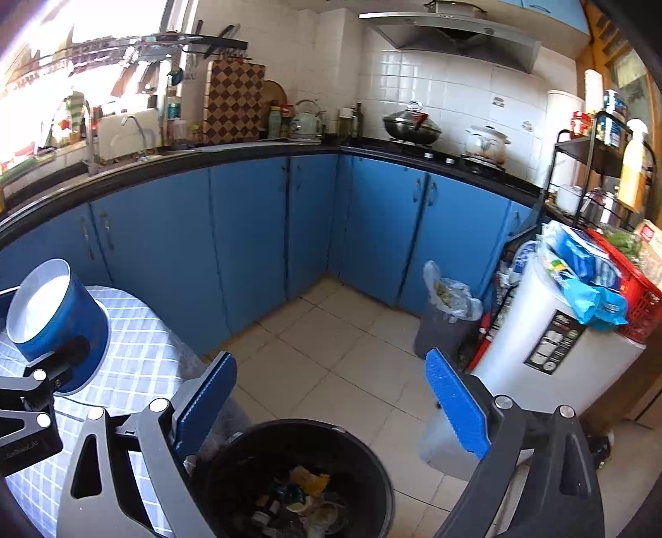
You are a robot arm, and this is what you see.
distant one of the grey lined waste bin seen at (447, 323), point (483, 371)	grey lined waste bin seen at (447, 323)
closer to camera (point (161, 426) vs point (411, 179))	point (161, 426)
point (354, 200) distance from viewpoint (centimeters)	122.5
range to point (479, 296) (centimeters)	103.1
